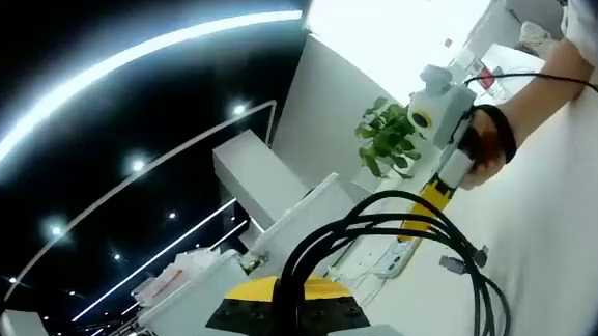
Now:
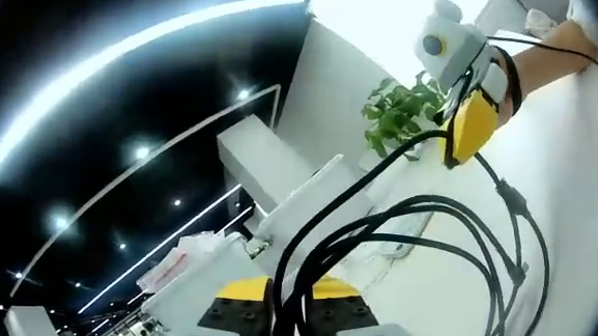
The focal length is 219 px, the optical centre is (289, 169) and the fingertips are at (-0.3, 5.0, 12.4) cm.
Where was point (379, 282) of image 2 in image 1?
[371, 300]
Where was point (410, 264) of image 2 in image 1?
[401, 284]
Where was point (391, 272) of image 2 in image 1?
[382, 291]
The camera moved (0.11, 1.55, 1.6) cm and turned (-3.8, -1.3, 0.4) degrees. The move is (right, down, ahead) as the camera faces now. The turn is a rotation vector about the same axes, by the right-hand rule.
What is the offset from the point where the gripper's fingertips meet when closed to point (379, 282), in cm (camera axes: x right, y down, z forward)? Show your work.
Same point in image 1: (371, 300)
Lens distortion: too large to triangulate
Estimated depth ≈ 30.2 cm
Right of the camera ≈ 14.7 cm
Down from the camera ≈ 18.4 cm
Offset = (right, down, depth) − fingertips = (14.7, 18.4, 30.2) − (-0.3, 5.0, 12.4) = (15.0, 13.4, 17.8) cm
Would the fingertips close on that exact spot? no
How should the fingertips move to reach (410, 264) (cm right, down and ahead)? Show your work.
Same point in image 1: (401, 284)
Lens distortion: too large to triangulate
Estimated depth ≈ 27.0 cm
Right of the camera ≈ 18.2 cm
Down from the camera ≈ 14.3 cm
Offset = (right, down, depth) − fingertips = (18.2, 14.3, 27.0) − (-0.3, 5.0, 12.4) = (18.5, 9.3, 14.6) cm
Would the fingertips close on that exact spot? no
